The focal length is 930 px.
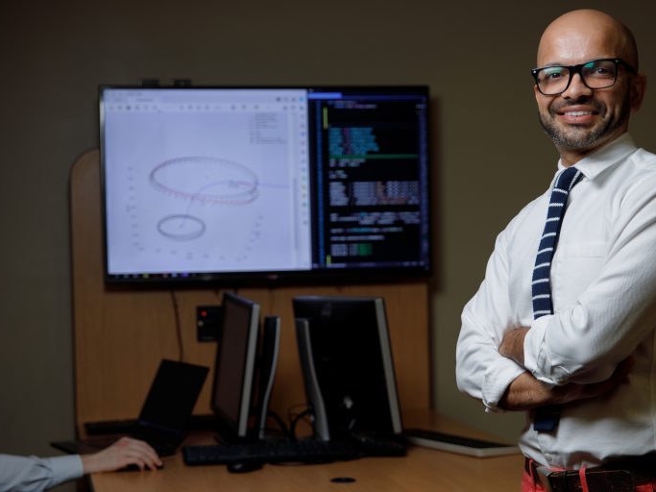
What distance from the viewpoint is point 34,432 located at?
10.4ft

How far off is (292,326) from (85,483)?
88cm

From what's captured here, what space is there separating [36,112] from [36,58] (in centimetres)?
19

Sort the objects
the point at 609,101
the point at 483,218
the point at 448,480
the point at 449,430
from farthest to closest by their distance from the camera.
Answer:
the point at 483,218
the point at 449,430
the point at 448,480
the point at 609,101

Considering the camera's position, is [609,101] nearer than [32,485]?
Yes

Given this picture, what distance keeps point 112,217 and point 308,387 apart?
0.87m

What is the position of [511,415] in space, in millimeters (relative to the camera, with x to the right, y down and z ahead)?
(683, 632, 3504)

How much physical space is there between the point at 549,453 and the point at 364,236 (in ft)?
5.49

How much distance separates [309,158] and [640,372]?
1.78 m

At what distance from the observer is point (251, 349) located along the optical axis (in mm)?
2658

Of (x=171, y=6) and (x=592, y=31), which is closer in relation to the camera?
(x=592, y=31)

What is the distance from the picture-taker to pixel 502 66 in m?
3.47

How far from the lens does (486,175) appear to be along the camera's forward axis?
3.45 m

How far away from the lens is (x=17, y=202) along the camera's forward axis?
313 centimetres

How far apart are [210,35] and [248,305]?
3.58 feet

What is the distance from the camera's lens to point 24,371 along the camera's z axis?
3.15 metres

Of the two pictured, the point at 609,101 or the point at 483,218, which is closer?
the point at 609,101

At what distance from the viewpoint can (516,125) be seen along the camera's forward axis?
11.4ft

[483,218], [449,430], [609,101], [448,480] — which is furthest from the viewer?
[483,218]

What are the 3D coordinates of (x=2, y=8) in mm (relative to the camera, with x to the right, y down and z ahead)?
(-1105, -807, 3109)

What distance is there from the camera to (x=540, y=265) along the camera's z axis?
5.38 ft

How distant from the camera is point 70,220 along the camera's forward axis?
10.2ft

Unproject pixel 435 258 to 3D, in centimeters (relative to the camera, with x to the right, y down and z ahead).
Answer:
(39, 5, 342)
